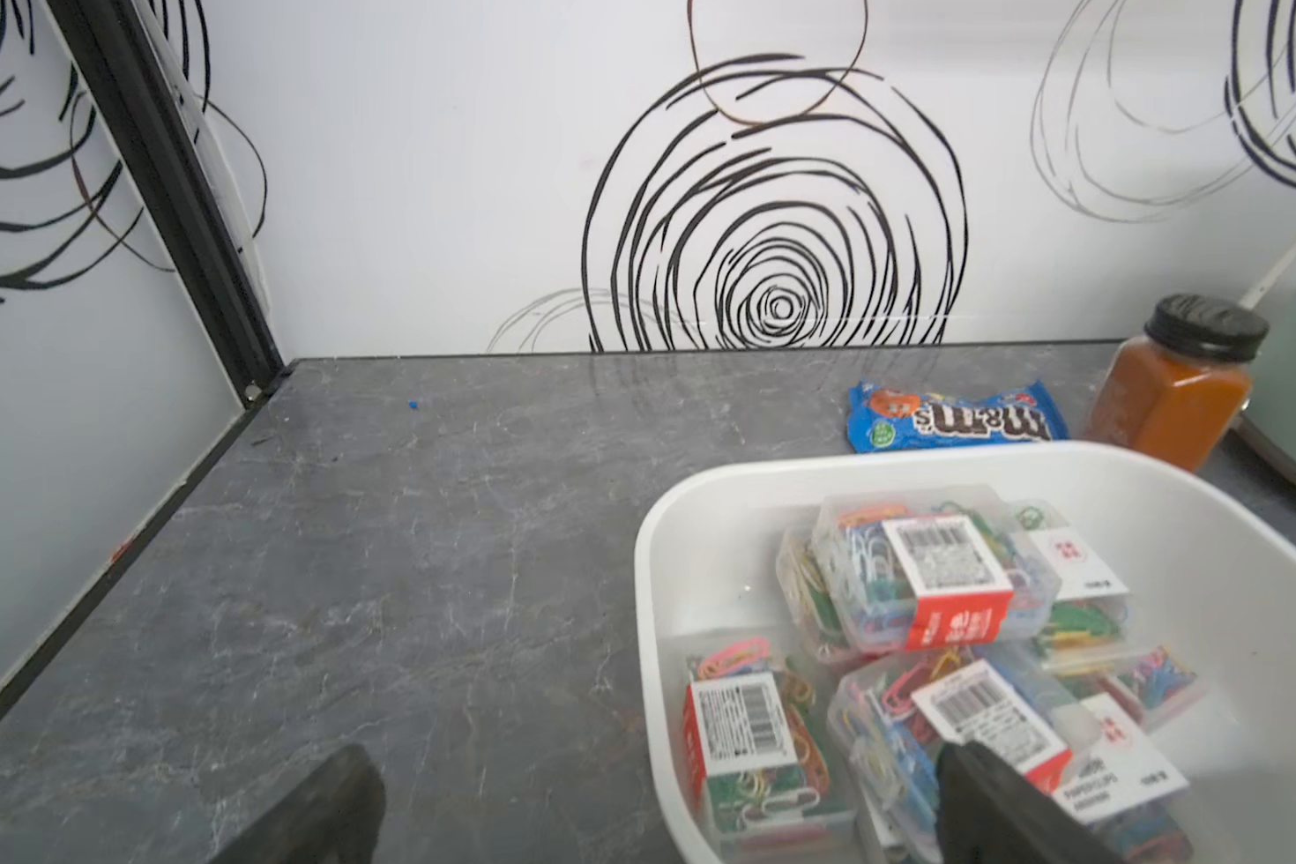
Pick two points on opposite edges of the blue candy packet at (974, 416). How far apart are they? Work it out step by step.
Actual size ≈ 13.0 cm
Edges: (848, 417), (1060, 416)
Size in the image = √((1060 - 848)² + (417 - 416)²) = 212 px
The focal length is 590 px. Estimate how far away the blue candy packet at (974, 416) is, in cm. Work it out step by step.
Depth = focal length · actual size / size in the image = 590 · 13.0 / 212 = 36.2 cm
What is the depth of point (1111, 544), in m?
0.27
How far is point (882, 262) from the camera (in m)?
0.49
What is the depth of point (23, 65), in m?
0.33
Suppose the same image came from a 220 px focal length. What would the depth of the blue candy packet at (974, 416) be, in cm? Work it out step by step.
Depth = focal length · actual size / size in the image = 220 · 13.0 / 212 = 13.5 cm
